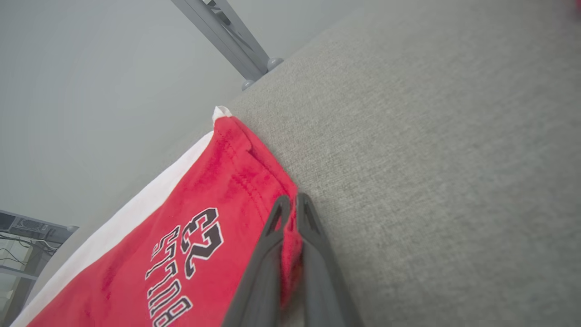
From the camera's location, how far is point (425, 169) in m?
0.093

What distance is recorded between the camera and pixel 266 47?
18.63 inches

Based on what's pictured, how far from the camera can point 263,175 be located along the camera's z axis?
0.410ft

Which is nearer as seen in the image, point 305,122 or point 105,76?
point 305,122

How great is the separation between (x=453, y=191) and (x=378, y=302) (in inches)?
1.94

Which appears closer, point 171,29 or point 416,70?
point 416,70

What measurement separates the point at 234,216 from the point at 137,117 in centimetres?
57.0

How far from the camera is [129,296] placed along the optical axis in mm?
128

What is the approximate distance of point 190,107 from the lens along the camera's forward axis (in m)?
0.548

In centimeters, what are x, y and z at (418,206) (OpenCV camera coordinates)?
(5.1, 1.7, 8.7)

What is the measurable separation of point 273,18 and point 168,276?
0.462 meters

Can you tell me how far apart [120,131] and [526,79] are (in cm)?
72.4

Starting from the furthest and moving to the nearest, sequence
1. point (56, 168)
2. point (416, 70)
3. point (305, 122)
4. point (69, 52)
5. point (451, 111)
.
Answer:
point (56, 168) > point (69, 52) > point (305, 122) > point (416, 70) > point (451, 111)

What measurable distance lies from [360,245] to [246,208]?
0.059 m

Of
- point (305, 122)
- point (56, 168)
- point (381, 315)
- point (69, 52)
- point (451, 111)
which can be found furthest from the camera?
point (56, 168)

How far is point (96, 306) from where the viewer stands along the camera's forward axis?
5.48 inches

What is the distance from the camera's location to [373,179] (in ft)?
0.339

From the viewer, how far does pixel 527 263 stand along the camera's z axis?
6.2cm

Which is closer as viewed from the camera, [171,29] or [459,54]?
[459,54]

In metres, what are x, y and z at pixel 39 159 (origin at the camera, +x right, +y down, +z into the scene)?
(-0.688, -0.012, 0.585)

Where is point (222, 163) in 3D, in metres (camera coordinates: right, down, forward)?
(-0.043, 0.000, 0.145)

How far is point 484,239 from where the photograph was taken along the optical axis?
0.071m

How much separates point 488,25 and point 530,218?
0.338ft
